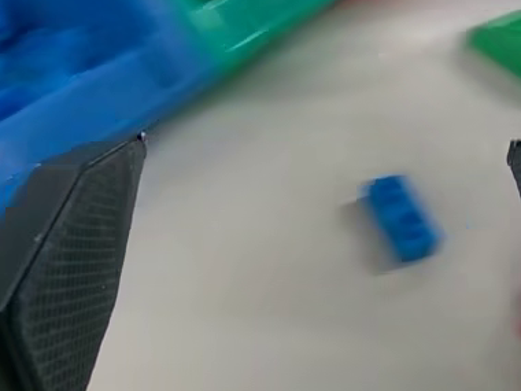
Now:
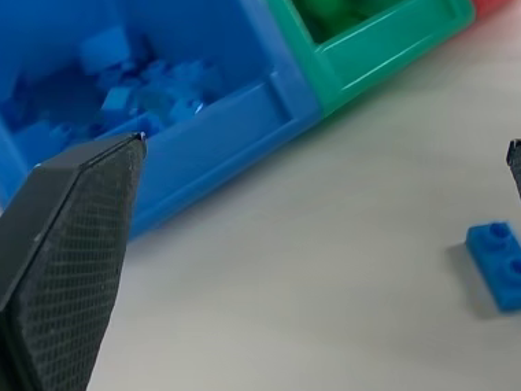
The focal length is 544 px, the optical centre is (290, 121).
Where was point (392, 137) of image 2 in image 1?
[286, 98]
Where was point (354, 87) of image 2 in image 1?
[243, 47]
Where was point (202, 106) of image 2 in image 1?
[76, 75]
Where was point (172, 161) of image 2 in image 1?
[42, 136]
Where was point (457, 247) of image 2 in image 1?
[351, 204]
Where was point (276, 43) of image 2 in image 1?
[154, 3]
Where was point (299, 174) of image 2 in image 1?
[191, 142]
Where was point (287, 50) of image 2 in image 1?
[167, 10]
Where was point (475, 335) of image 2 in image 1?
[369, 289]
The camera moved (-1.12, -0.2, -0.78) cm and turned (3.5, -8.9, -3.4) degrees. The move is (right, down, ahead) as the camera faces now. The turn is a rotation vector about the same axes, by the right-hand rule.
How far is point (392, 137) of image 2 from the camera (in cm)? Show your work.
Same point in image 1: (286, 98)
Lens distortion: small
Corrected for the turn = (286, 98) rotated by (-3.5, 8.9, 3.4) degrees = (371, 134)
Shift in x = 371 − 392 = -21 px
Pixels from centre = 371 − 290 = 81 px
Depth = (focal length × move right − pixels from centre × move ahead) / shift = (544 × (-1.12) − 81 × (-0.78)) / (-21) = (-609.28 − (-63.18)) / (-21) = -546.1 / (-21) = 26.0 cm
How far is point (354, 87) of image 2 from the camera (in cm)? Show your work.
Same point in image 1: (243, 47)
Lens distortion: small
Corrected for the turn = (243, 47) rotated by (-3.5, 8.9, 3.4) degrees = (331, 81)
Shift in x = 331 − 354 = -23 px
Pixels from centre = 331 − 290 = 41 px
Depth = (focal length × move right − pixels from centre × move ahead) / shift = (544 × (-1.12) − 41 × (-0.78)) / (-23) = (-609.28 − (-31.98)) / (-23) = -577.3 / (-23) = 25.1 cm
